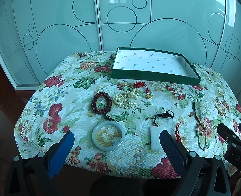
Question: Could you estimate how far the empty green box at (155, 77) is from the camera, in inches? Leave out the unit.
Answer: 12.8

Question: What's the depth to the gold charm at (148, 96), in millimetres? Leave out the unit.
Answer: 287

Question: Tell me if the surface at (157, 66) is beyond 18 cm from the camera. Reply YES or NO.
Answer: YES

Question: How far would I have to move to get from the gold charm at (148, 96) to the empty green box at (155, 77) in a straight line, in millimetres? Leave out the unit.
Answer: 80

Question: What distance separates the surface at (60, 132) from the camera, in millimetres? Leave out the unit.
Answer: 214

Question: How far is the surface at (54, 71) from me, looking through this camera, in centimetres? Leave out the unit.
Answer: 40.3

